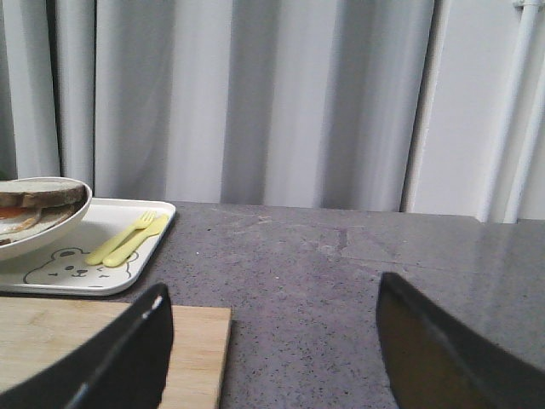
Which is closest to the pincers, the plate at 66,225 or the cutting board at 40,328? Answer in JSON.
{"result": "cutting board"}

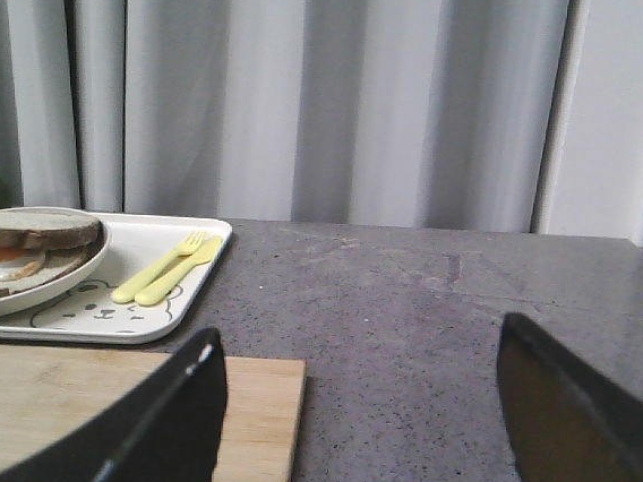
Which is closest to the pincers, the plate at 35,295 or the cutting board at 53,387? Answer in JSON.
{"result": "cutting board"}

